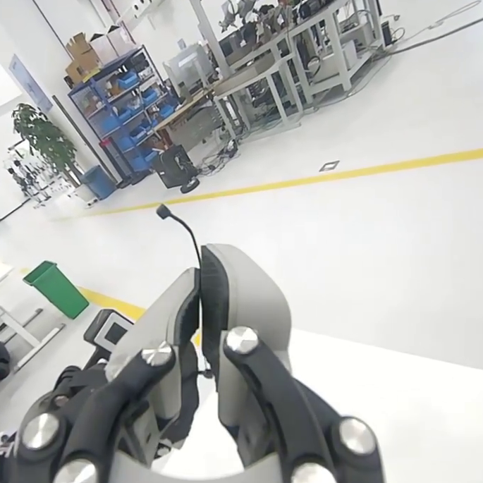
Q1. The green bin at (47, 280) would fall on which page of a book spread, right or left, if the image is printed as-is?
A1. left

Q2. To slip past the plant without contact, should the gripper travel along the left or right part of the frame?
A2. right

